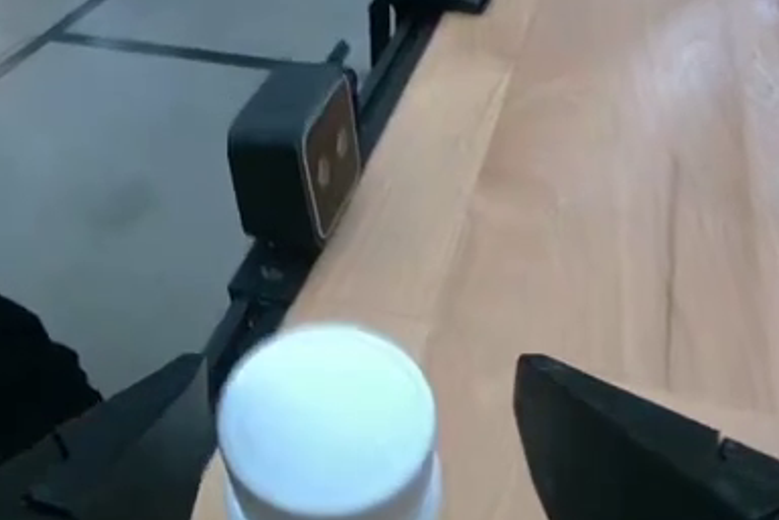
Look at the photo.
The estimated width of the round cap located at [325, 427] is 3.3 cm.
